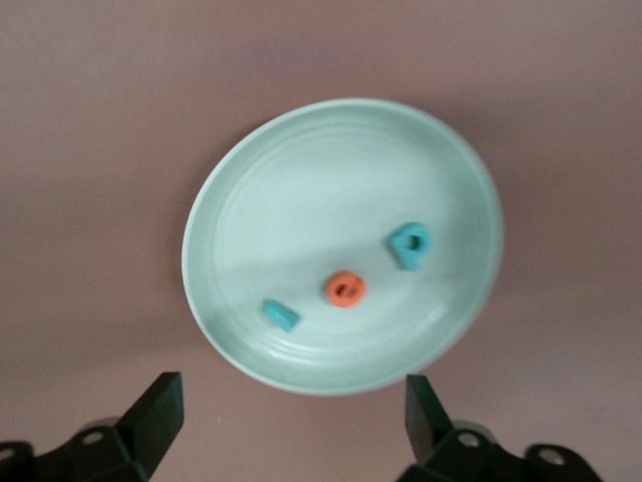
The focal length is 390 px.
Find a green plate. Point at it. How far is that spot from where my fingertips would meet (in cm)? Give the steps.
Where the fingertips would meet: at (297, 384), depth ≈ 16.4 cm
Green plate: at (250, 191), depth ≈ 23.5 cm
Forward = object depth − fingertip depth = 23.5 − 16.4 = 7.1 cm
Right of the fingertips ≈ -3.3 cm
Down from the fingertips ≈ -9.1 cm
Distance = √(forward² + right² + down²) = √(7.1² + (-3.3)² + (-9.1)²) = 12.0 cm
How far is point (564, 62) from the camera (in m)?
0.24
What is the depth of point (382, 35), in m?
0.22
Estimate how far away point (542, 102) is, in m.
0.24
